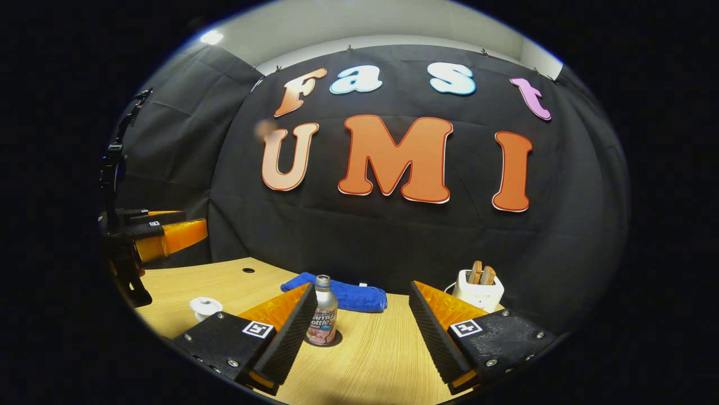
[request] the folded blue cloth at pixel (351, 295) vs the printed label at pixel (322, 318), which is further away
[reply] The folded blue cloth
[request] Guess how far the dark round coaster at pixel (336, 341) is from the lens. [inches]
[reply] About 9.7 inches
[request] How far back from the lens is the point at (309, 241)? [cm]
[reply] About 54.5 centimeters
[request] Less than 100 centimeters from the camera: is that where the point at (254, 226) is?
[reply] Yes
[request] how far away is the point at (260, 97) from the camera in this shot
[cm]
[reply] About 65.4 centimeters
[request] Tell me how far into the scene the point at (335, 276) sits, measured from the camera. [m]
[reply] About 0.531 meters
